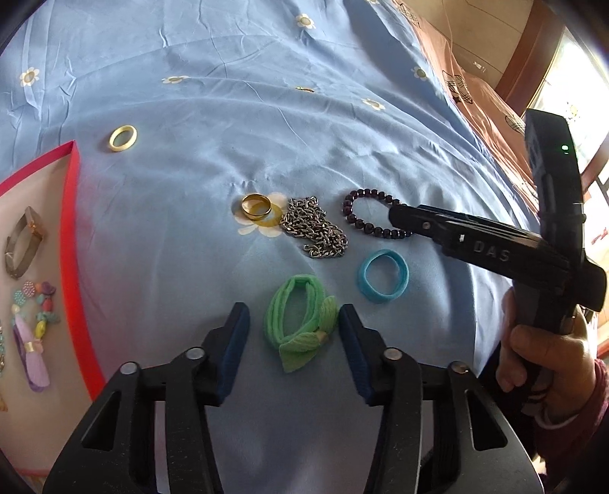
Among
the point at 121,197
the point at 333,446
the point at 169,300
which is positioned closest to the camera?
the point at 333,446

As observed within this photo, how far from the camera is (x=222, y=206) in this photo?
165 millimetres

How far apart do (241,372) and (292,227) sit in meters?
0.103

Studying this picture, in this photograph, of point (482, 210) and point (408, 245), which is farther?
point (482, 210)

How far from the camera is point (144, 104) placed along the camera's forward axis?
8.19 inches

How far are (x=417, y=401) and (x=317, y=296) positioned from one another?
78 millimetres

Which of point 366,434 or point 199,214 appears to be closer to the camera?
point 366,434

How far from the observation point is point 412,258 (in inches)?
6.46

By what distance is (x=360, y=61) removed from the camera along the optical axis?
1.366 feet

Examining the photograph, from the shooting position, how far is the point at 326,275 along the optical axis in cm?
14.7

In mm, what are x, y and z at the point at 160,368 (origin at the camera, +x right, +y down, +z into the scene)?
(-51, 45, 71)

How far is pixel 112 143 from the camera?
0.181 meters

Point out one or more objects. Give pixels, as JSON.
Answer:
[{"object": "silver chain", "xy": [315, 231]}, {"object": "gold ring", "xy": [257, 205]}, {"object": "green hair tie", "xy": [300, 323]}, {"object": "red-rimmed tray", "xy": [72, 243]}, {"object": "blue hair tie", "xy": [382, 280]}, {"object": "pale yellow ring", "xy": [123, 138]}]

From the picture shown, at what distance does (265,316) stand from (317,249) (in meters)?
0.059

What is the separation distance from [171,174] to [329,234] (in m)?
0.140

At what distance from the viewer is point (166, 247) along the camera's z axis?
13.7 centimetres

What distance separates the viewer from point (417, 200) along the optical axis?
208 millimetres

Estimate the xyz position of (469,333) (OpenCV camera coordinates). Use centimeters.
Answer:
(13.2, 6.2, 13.2)
